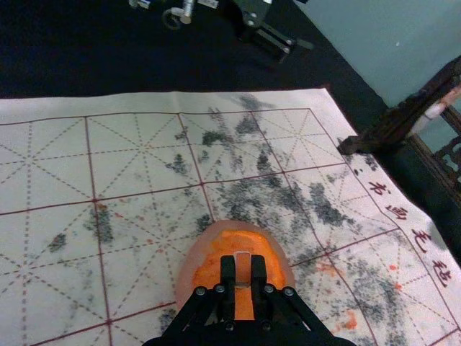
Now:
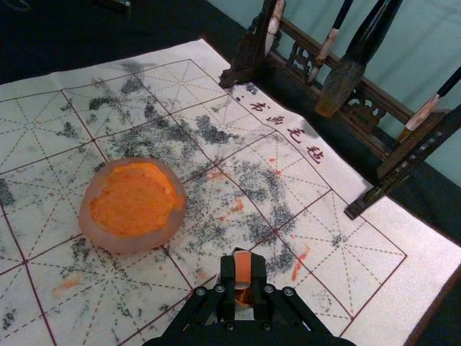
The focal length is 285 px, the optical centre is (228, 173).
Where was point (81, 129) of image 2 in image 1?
[191, 166]
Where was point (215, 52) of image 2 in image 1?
[336, 108]
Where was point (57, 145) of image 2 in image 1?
[164, 179]
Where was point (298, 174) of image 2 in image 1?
[421, 296]
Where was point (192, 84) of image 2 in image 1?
[310, 141]
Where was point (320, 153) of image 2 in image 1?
[447, 273]
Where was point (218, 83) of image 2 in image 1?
[337, 147]
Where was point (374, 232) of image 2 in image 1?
out of view
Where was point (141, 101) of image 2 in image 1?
[255, 147]
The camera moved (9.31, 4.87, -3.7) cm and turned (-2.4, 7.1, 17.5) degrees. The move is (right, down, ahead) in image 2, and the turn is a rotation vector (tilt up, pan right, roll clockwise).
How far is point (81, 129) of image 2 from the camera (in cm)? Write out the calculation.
Match in image 1: (191, 166)
Lens distortion: small
Without the rotation = (191, 166) rotated by (2.4, -7.1, -17.5) degrees = (153, 171)
Parallax in x = 153 − 81 = 72 px
Pixels from centre = 153 − 228 = -75 px
Depth = (focal length × move right − pixels from centre × move ahead) / parallax = (285 × 9.31 − (-75) × (-3.7)) / 72 = (2653.35 − 277.5) / 72 = 2375.85 / 72 = 33.0 cm
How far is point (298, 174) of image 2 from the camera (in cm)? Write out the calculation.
Match in image 1: (421, 296)
Lens distortion: small
Without the rotation = (421, 296) rotated by (2.4, -7.1, -17.5) degrees = (395, 221)
Parallax in x = 395 − 298 = 97 px
Pixels from centre = 395 − 228 = 167 px
Depth = (focal length × move right − pixels from centre × move ahead) / parallax = (285 × 9.31 − 167 × (-3.7)) / 97 = (2653.35 − (-617.9)) / 97 = 3271.25 / 97 = 33.7 cm
